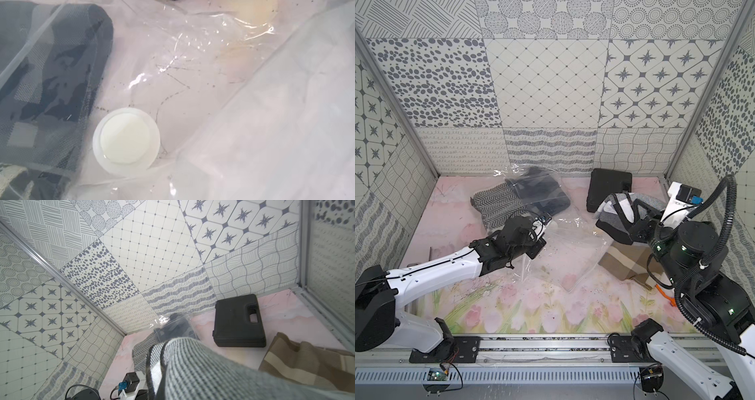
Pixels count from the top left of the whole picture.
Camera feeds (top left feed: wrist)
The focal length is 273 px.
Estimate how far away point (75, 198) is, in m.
0.270
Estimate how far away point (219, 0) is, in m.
0.329
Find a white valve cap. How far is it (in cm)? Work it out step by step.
Location: (126, 142)
Endpoints: (91, 143), (160, 143)
Apparent size = 160 - 91 = 69 px
Real size ≈ 7.0 cm
Depth = focal length · real size / apparent size = 273 · 7.0 / 69 = 27.7 cm
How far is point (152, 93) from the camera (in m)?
0.300
